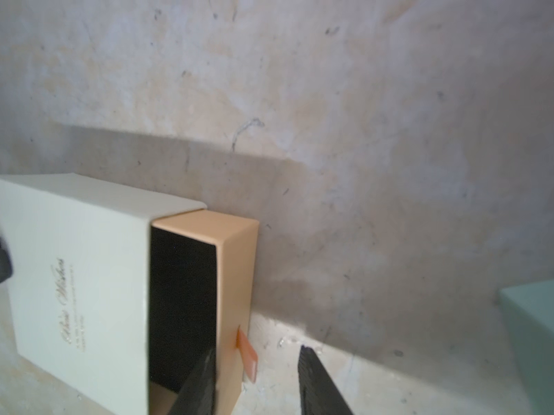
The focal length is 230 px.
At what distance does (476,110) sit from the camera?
0.259 feet

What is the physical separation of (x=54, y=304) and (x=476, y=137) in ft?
0.583

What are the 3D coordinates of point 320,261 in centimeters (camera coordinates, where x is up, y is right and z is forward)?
(-2.2, 1.8, 9.9)

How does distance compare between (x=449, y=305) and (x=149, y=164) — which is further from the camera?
(x=149, y=164)

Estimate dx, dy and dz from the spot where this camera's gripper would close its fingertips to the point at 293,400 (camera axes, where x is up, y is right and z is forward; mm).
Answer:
(-34, 14, 20)

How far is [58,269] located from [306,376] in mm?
109

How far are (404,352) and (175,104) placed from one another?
139 millimetres

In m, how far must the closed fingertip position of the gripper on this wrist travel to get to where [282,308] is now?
0.020

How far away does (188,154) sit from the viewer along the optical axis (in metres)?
0.108

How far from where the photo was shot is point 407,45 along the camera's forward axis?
81 millimetres

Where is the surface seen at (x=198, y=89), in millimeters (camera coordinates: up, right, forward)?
(47, -34, 102)

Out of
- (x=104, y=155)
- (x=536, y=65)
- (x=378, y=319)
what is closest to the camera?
(x=536, y=65)

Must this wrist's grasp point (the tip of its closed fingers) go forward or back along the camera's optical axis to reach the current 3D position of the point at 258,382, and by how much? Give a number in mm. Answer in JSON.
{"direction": "forward", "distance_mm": 24}

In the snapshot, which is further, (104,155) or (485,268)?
(104,155)

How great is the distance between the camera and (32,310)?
0.104 m

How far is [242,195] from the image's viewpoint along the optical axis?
0.103 metres

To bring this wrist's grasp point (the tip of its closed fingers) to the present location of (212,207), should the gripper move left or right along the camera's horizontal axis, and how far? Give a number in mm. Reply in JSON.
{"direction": "left", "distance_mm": 25}

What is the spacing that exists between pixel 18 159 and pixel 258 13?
172mm

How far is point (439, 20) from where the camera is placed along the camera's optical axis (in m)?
0.078

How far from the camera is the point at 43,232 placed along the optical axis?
0.300ft

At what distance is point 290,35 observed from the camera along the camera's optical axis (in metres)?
0.090

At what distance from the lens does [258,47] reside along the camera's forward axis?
0.093m

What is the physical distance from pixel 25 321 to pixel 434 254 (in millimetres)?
191

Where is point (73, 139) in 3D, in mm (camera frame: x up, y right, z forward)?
(35, -114, 125)

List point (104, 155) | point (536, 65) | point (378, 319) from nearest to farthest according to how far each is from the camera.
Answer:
1. point (536, 65)
2. point (378, 319)
3. point (104, 155)

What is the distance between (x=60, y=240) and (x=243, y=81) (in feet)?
0.316
